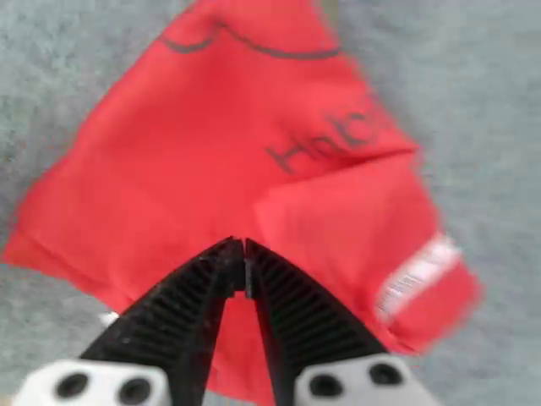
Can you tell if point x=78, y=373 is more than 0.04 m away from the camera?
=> yes
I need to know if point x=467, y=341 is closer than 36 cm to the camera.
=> yes
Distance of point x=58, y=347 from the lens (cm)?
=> 20.9 cm
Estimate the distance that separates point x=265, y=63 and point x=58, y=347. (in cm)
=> 18.4 cm
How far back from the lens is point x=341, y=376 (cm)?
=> 7.5 cm
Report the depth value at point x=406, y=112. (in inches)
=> 6.8 in
